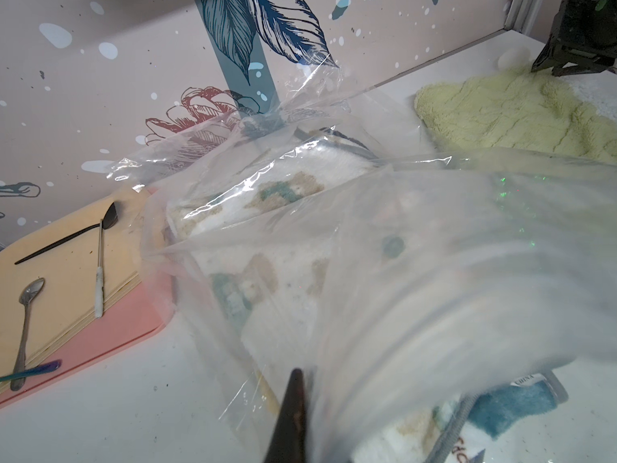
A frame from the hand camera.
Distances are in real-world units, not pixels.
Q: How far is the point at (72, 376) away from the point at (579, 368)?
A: 567 mm
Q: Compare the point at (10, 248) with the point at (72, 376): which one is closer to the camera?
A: The point at (72, 376)
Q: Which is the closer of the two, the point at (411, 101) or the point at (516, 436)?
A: The point at (516, 436)
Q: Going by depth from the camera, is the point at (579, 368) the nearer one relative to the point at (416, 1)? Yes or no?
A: Yes
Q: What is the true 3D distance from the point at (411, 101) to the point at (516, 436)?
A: 490 mm
